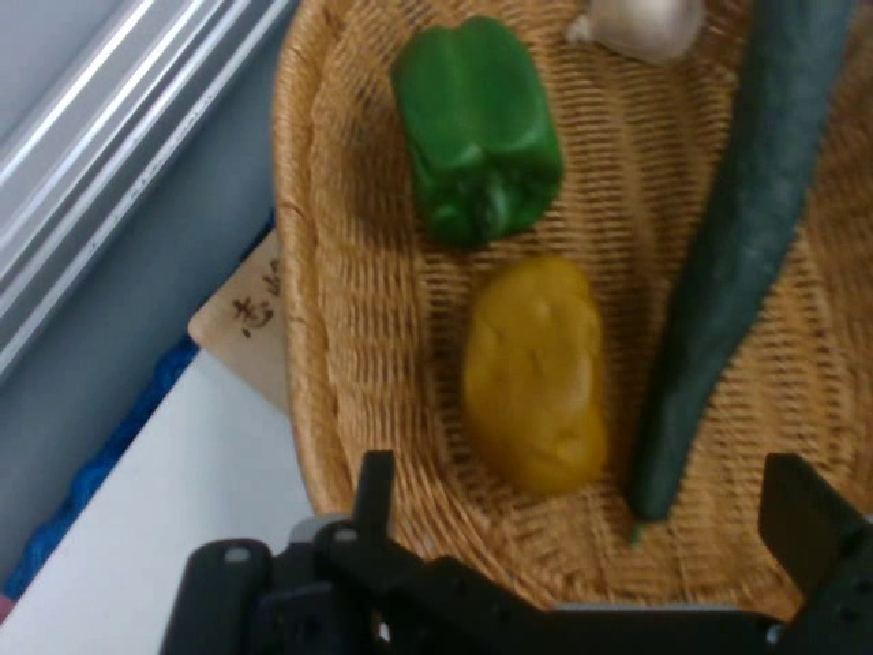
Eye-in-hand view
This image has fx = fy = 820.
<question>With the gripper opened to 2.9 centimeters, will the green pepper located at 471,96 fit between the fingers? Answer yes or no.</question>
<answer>No.</answer>
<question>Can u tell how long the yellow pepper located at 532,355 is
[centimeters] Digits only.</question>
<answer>9.0</answer>
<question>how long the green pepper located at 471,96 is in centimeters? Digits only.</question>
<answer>8.8</answer>
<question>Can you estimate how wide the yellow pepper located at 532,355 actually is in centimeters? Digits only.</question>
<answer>5.0</answer>
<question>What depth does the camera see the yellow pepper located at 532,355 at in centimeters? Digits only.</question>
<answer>30.5</answer>
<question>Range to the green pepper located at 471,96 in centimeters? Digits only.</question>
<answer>33.1</answer>
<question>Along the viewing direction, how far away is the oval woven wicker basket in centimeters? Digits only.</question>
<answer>36.3</answer>
